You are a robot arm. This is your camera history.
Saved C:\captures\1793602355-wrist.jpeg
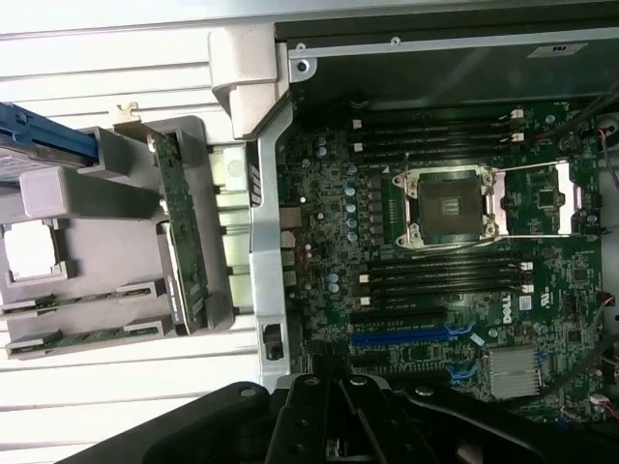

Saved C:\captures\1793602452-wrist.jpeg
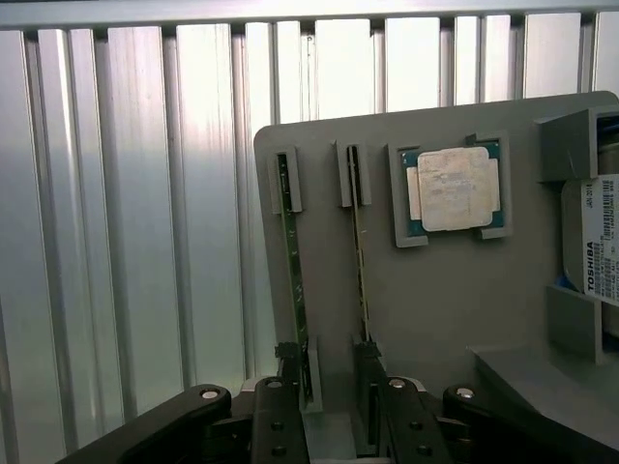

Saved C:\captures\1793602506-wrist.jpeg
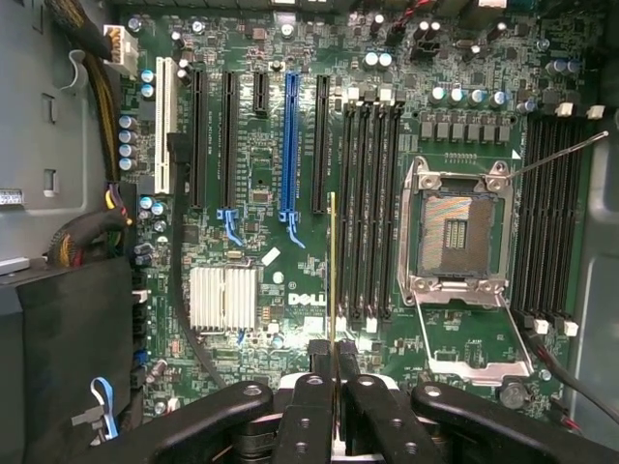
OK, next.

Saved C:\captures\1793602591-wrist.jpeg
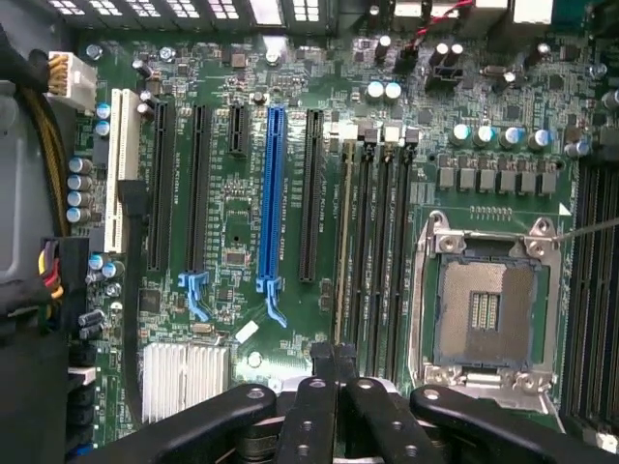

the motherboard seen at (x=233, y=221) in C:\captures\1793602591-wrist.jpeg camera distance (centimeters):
20.9
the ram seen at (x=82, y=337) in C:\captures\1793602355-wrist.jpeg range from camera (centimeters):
35.3
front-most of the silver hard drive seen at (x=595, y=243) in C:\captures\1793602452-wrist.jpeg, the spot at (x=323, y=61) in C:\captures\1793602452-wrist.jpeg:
silver hard drive seen at (x=595, y=243) in C:\captures\1793602452-wrist.jpeg
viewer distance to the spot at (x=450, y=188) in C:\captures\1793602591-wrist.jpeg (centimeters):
20.2
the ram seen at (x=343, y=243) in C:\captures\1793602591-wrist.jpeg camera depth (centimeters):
20.4
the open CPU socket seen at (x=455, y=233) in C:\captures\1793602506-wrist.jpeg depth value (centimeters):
26.2
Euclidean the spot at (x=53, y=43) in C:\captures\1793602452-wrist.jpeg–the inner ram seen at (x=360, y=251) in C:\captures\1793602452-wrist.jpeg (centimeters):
21.4
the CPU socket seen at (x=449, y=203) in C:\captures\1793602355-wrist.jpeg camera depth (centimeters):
35.0
